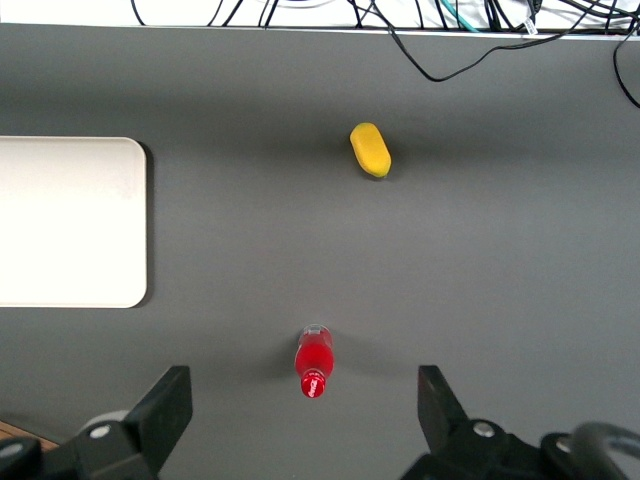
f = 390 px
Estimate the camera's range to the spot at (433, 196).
24.4 in.
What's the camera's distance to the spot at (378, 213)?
24.4 in.
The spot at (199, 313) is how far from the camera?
24.2 in.
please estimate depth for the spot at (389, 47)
24.1 in.
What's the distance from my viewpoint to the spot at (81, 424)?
24.2 in.
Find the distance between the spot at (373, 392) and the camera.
24.6 in.
